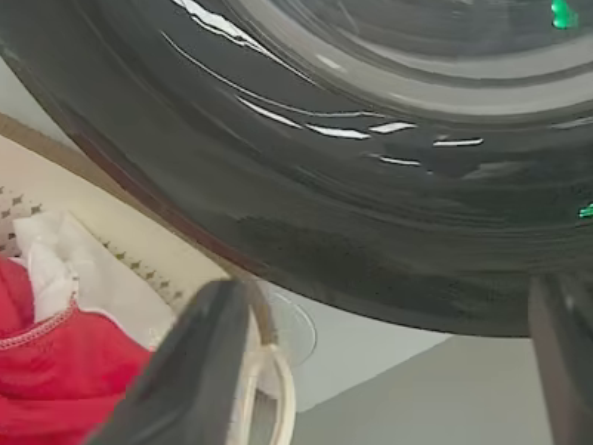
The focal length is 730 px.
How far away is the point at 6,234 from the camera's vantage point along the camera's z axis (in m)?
0.523

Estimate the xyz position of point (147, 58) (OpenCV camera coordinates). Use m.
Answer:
(-0.077, -0.087, 0.396)

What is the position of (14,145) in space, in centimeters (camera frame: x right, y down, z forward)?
(-17.7, -4.8, 48.6)

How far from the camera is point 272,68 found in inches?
15.72

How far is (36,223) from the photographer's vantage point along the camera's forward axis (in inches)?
19.25

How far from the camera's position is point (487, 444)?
930 millimetres

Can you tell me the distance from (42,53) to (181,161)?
87 millimetres

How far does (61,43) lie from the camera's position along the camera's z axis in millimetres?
389

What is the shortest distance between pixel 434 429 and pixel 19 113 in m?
0.610

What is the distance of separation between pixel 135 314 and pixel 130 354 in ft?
0.191

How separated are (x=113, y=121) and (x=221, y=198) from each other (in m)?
0.069

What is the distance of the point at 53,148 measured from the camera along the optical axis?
0.500 m

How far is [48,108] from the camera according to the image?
15.46 inches

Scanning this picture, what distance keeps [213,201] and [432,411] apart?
23.20 inches

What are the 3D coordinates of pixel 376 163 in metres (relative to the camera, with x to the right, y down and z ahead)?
(0.045, -0.031, 0.388)

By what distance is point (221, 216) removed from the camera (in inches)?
15.65

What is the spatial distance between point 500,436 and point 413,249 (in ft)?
2.268

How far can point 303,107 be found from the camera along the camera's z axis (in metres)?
0.401
